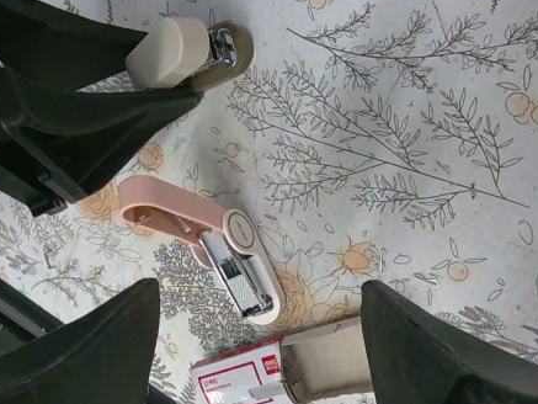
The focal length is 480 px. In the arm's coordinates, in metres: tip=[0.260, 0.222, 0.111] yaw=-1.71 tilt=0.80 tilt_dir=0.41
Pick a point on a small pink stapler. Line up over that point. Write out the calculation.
Small pink stapler: at (220, 234)
Going straight down, the gripper lands at: (363, 227)
Error right in the picture ≈ -0.071 m
Error up in the picture ≈ -0.007 m
Picture right, in the arm's axes = (cos(yaw), sin(yaw)) = (cos(-1.71), sin(-1.71)) = (-0.139, -0.990)
Picture up, in the arm's axes = (-sin(yaw), cos(yaw)) = (0.990, -0.139)
Move = error right × picture right + error up × picture up = -0.071 × (-0.139, -0.990) + (-0.007) × (0.990, -0.139) = (0.003, 0.071) m
Target = tip + move = (0.260, 0.222) + (0.003, 0.071) = (0.263, 0.293) m
Distance to move = √(0.003² + 0.071²) = 0.071 m
Lined up before moving (within 0.02 m)? 0.071 ≥ 0.02, so no
